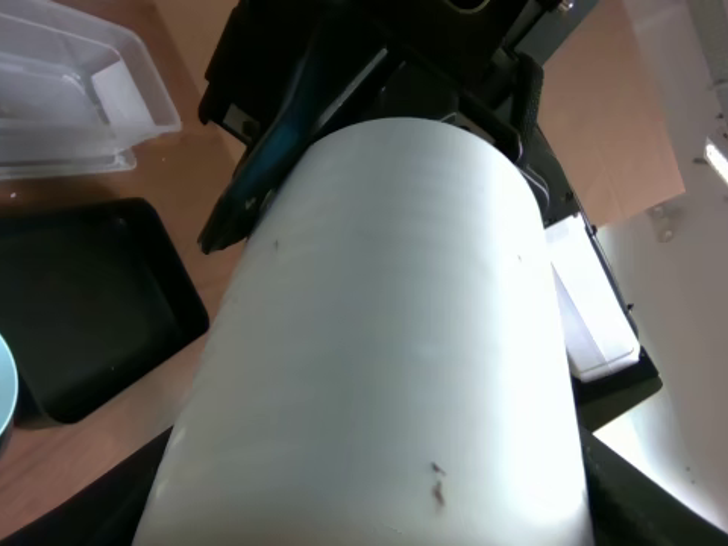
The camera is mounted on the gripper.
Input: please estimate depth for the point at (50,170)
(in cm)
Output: About 54.3 cm
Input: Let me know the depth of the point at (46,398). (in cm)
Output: About 43.6 cm
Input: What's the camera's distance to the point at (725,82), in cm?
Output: About 345.6 cm
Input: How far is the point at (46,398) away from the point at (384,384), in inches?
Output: About 18.8 in
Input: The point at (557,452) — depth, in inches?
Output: About 2.8 in
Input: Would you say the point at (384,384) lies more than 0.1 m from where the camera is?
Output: No
